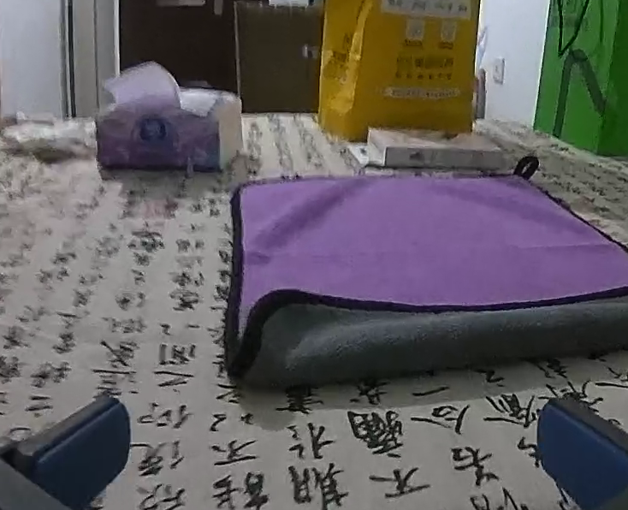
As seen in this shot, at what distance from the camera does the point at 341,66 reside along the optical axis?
78.6 centimetres

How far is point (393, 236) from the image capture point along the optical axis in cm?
45.8

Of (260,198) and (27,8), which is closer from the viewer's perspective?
(260,198)

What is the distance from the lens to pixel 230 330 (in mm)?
328

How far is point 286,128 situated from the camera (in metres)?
0.85

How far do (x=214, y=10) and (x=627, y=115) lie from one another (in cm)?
441.9

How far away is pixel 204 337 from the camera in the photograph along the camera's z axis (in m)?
0.33

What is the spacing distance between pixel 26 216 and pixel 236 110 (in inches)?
10.41

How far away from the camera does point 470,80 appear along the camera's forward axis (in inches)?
30.93

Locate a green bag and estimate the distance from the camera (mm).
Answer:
(601, 53), 750 mm

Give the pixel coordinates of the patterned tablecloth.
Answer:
(14, 327)

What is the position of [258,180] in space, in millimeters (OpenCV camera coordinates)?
(-50, -67, 575)

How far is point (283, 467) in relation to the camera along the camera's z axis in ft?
0.77

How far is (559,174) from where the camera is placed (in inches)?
26.37

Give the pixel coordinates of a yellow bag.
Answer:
(404, 10)

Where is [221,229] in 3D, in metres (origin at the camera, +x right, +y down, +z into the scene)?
(-0.069, -0.019, 0.474)

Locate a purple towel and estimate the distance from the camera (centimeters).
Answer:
(425, 237), 45.5 centimeters

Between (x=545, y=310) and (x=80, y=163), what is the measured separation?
1.682ft

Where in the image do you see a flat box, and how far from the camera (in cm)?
[438,147], 65.6 cm

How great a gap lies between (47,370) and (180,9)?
15.939ft

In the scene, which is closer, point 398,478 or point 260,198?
point 398,478

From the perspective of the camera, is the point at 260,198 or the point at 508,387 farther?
the point at 260,198
